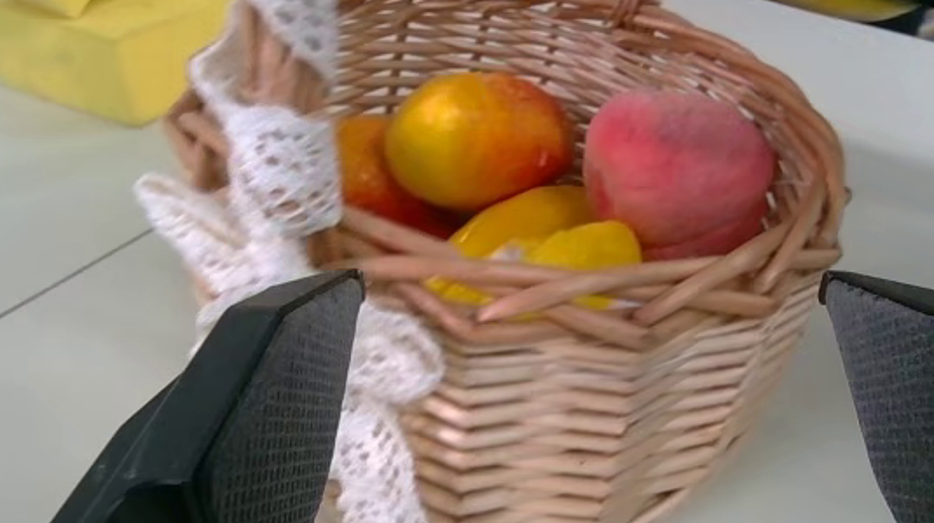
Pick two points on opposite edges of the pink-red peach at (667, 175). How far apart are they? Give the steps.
Actual size ≈ 6.3 cm
Edges: (583, 175), (774, 175)
Size in pixels = 774 - 583 = 191 px
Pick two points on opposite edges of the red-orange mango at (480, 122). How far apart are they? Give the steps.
Actual size ≈ 5.0 cm
Edges: (480, 72), (480, 211)
Size in pixels = 211 - 72 = 139 px
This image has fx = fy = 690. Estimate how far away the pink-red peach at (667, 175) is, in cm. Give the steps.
Distance from the camera = focal length · actual size / size in pixels = 690 · 6.3 / 191 = 22.8 cm
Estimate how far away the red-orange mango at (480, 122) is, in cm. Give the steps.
Distance from the camera = focal length · actual size / size in pixels = 690 · 5.0 / 139 = 24.8 cm
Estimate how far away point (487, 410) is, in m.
0.150
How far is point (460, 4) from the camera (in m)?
0.279
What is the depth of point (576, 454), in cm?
16.7
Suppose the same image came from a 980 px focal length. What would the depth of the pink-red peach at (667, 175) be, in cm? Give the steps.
Distance from the camera = focal length · actual size / size in pixels = 980 · 6.3 / 191 = 32.3 cm
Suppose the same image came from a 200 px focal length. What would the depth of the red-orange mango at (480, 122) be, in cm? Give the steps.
Distance from the camera = focal length · actual size / size in pixels = 200 · 5.0 / 139 = 7.2 cm
